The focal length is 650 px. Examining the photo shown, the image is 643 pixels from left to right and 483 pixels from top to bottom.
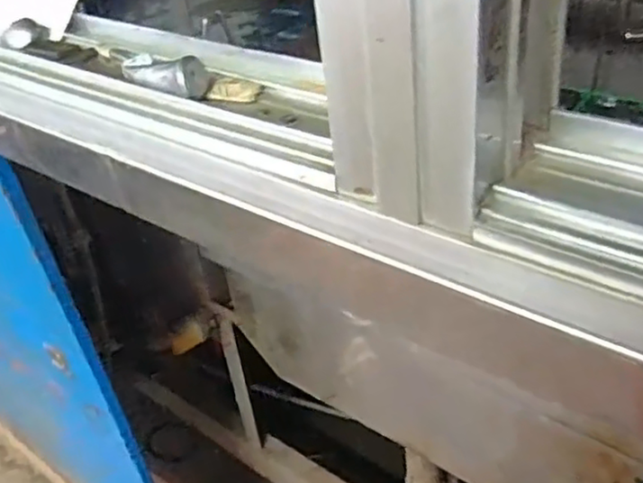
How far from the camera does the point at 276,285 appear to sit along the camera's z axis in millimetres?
1085

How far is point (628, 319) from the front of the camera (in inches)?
10.60

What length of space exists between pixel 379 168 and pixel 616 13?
1.320 meters

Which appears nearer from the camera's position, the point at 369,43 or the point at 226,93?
the point at 369,43

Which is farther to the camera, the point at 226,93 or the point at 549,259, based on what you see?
the point at 226,93

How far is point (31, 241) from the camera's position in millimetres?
703

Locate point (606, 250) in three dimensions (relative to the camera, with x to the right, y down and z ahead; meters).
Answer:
(0.119, 0.004, 0.270)

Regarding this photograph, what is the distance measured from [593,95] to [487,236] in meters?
1.339

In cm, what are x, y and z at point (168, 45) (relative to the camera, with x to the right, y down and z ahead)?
(-11.8, -15.1, 49.9)

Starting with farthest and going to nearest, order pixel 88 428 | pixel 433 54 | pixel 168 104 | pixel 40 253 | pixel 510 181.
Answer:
pixel 88 428
pixel 40 253
pixel 168 104
pixel 510 181
pixel 433 54

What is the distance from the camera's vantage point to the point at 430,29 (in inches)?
10.05

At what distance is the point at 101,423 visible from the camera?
92.8 cm

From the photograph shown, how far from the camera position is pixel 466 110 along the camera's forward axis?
0.872 feet

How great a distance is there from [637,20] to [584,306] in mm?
1331

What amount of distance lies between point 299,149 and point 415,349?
25.65 inches

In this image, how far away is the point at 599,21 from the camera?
1427 millimetres

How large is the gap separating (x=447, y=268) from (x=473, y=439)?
68.7 centimetres

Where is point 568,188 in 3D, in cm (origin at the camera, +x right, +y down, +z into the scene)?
(12.0, -2.6, 31.4)

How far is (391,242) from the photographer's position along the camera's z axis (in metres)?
0.332

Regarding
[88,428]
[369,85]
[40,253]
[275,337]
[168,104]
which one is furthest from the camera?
[275,337]

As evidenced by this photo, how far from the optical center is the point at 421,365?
3.158 feet

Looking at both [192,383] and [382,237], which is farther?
[192,383]

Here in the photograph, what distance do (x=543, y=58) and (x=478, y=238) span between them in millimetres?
100
